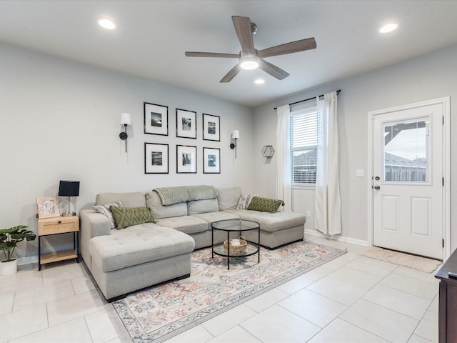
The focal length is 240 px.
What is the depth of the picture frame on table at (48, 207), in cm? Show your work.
Edges: (37, 208), (58, 208)
Actual span ≈ 27.2 cm
Span in pixels = 58 − 37 = 21 px
Distance = focal length × actual span ÷ span in pixels = 240 × 27.2 ÷ 21 = 310.9 cm
